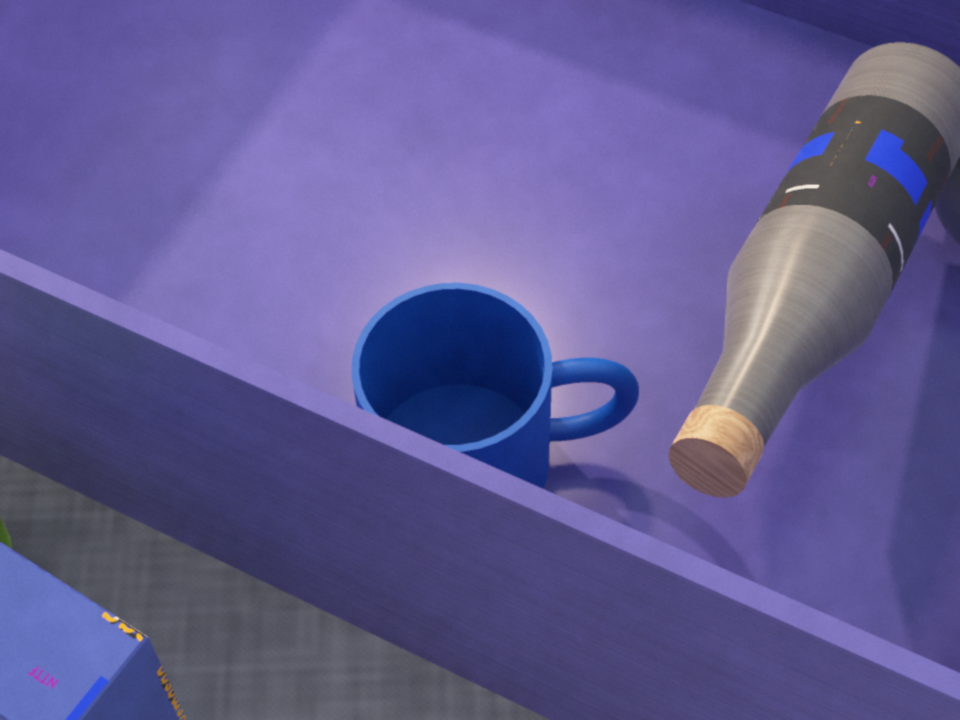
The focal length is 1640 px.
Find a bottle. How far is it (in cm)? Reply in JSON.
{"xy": [824, 254], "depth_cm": 61.9}
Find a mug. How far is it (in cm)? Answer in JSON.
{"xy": [478, 377], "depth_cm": 71.6}
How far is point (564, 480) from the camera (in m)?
0.70
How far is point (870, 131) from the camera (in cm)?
66.5
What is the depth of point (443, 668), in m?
0.66
